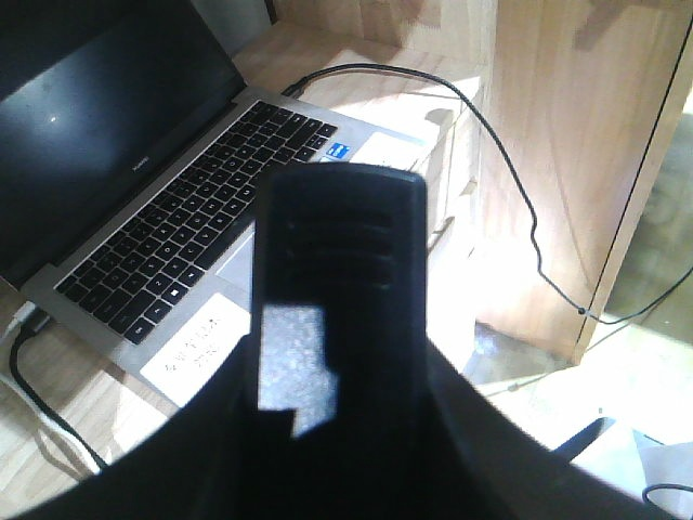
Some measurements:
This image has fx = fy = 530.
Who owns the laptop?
I can't tell from the photo who owns it.
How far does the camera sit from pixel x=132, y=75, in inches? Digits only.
20.1
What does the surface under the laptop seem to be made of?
Light-coloured wood
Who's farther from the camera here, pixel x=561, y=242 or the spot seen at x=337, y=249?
pixel x=561, y=242
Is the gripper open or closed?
It looks closed
